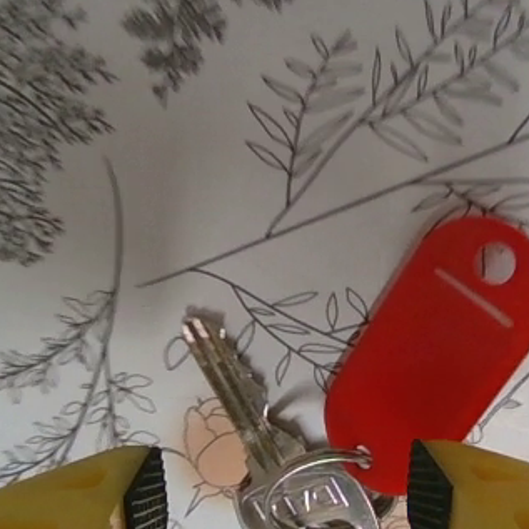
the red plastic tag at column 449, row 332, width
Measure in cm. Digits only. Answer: 2.3
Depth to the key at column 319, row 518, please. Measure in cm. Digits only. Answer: 11.8
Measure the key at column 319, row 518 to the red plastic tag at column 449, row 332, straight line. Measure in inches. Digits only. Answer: 1.7
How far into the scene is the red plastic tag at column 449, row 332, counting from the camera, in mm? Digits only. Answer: 103
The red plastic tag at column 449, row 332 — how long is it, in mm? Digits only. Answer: 44
